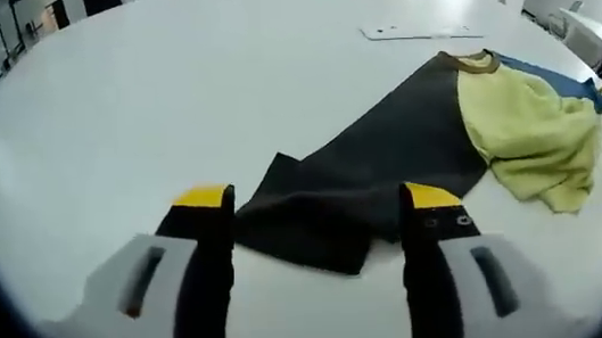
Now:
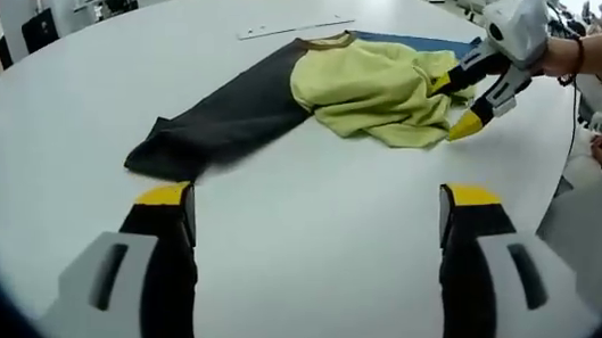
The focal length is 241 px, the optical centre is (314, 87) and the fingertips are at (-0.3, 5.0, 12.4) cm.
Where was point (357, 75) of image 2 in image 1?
[536, 123]
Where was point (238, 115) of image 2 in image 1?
[404, 164]
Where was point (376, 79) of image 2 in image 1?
[558, 132]
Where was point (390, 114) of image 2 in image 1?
[557, 173]
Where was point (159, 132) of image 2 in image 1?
[297, 195]
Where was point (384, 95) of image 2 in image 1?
[562, 153]
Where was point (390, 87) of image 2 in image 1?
[570, 143]
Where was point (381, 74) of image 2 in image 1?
[560, 126]
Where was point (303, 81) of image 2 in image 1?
[480, 122]
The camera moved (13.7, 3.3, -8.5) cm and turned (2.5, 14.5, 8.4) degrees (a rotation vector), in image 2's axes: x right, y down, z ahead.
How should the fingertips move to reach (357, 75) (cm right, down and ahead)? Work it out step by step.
Match in image 1: (536, 123)
Lens distortion: too large to triangulate
Estimated depth ≈ 32.0 cm
Right of the camera = (x - centre x) × depth / focal length = (357 - 314) × 32.0 / 241 = 5.7 cm
Down from the camera = (y - centre y) × depth / focal length = (75 - 87) × 32.0 / 241 = -1.6 cm
From the fingertips = (right, down, depth) - fingertips = (5.7, -1.6, 32.0) - (-0.3, 5.0, 12.4) = (6.0, -6.6, 19.6) cm
Is that point where the fingertips would close? no
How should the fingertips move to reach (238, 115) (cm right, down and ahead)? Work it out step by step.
Match in image 1: (404, 164)
Lens distortion: too large to triangulate
Estimated depth ≈ 28.8 cm
Right of the camera ≈ -9.5 cm
Down from the camera ≈ 3.4 cm
From the fingertips = (right, down, depth) - fingertips = (-9.5, 3.4, 28.8) - (-0.3, 5.0, 12.4) = (-9.2, -1.6, 16.4) cm
Is that point where the fingertips would close? no
